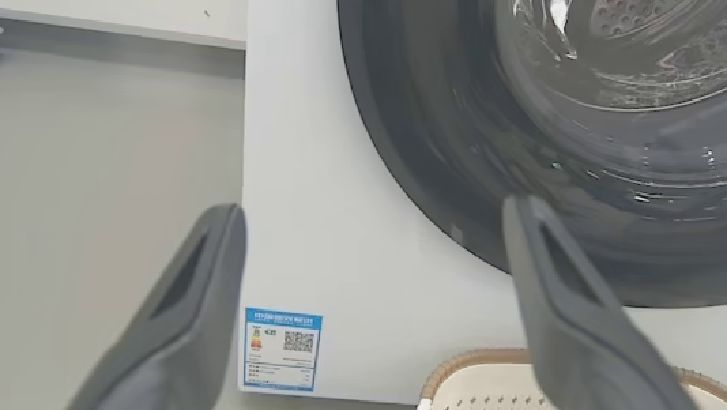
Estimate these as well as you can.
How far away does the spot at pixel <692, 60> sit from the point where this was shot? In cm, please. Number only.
50.0
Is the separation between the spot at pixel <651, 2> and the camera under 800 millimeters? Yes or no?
Yes.
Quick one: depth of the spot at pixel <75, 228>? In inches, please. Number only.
33.0
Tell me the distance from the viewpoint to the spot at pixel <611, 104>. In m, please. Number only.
0.514
